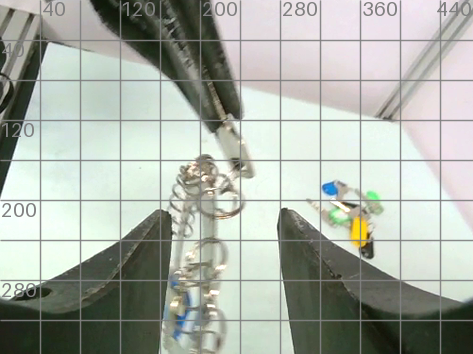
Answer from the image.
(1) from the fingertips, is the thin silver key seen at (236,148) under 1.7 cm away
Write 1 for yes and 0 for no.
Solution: 0
